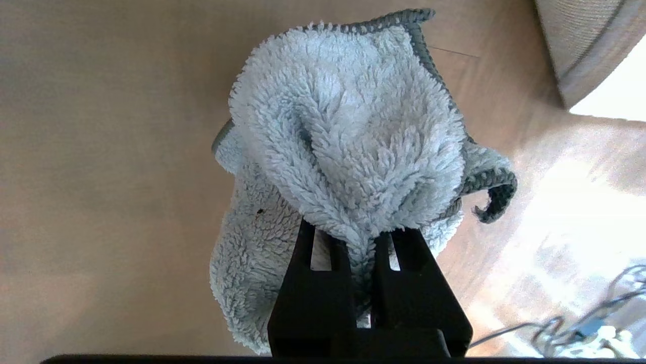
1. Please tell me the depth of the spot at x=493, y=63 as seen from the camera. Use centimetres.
33.4 cm
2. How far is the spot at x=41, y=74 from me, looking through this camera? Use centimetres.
19.3 cm
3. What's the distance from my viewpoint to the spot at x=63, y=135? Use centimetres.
21.1 cm
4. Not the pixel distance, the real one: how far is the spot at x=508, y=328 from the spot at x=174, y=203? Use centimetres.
74.5 cm
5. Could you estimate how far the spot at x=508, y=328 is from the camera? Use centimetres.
71.1 cm
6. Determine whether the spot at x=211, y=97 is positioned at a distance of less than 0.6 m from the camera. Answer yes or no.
yes
